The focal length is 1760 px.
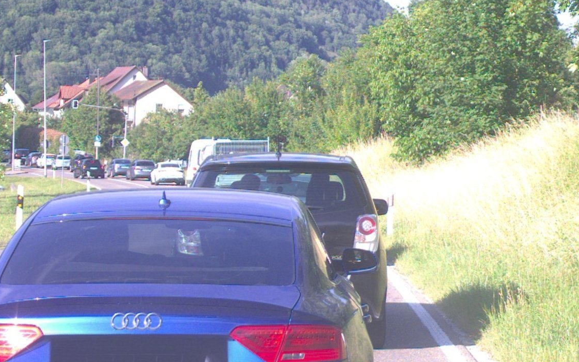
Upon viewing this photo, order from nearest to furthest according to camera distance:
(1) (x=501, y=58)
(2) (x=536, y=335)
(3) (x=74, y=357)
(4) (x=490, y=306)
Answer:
(3) (x=74, y=357), (2) (x=536, y=335), (4) (x=490, y=306), (1) (x=501, y=58)

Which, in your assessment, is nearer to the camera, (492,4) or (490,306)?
(490,306)

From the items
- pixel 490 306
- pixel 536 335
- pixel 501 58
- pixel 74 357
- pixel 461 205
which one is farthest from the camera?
pixel 501 58

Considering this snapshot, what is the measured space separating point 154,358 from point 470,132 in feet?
167

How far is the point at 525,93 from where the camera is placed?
57.2 metres

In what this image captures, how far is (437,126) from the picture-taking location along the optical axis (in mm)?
65601

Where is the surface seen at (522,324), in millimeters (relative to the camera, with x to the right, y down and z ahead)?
(1913, 1166, 14365)

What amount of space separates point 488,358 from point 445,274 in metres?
8.47

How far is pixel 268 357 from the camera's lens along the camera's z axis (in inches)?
260

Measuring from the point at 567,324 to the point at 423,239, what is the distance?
15.9 meters

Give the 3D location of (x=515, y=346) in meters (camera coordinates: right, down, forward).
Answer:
(1.78, 1.30, 13.81)

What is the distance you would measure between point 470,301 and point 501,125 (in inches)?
1561

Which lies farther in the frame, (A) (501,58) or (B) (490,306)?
(A) (501,58)

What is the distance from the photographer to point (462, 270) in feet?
74.3

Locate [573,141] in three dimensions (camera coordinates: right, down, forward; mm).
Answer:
(7364, -1011, 45335)

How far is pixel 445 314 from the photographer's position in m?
18.0

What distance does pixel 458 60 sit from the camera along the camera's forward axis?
2526 inches

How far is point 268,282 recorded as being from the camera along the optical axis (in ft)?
21.8

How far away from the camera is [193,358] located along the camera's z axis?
259 inches

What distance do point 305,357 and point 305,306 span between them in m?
0.21

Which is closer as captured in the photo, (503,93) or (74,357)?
(74,357)

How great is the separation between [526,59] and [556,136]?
8.00 m

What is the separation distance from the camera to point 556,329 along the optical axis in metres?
14.4
